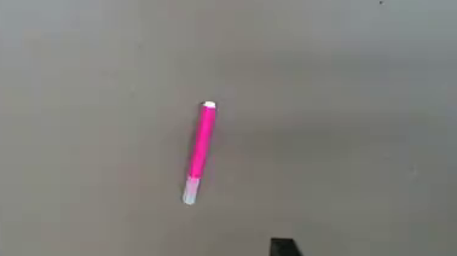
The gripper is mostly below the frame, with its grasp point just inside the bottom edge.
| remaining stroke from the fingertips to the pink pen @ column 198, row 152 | 41.9 centimetres. |
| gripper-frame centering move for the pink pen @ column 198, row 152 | Right by 5.0 centimetres / down by 7.6 centimetres. |
